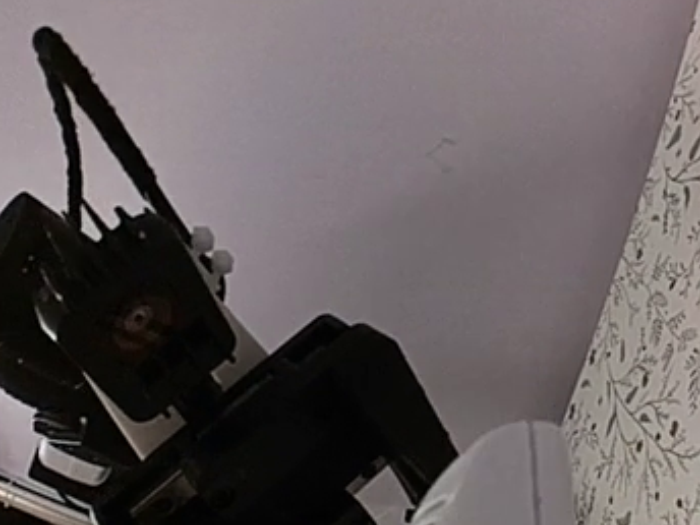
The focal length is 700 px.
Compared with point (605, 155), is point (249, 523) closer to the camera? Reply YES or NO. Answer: YES.
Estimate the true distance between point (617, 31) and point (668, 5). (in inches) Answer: Around 2.6 inches, point to point.
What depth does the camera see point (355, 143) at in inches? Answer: Estimated at 28.6 inches.
